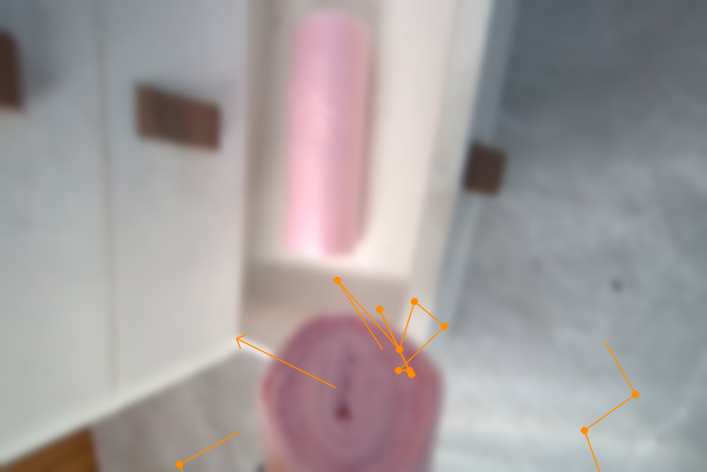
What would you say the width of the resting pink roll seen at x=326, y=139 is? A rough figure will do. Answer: Looks like 5 centimetres.
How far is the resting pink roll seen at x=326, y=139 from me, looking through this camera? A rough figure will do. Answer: The resting pink roll seen at x=326, y=139 sits about 20 centimetres away.
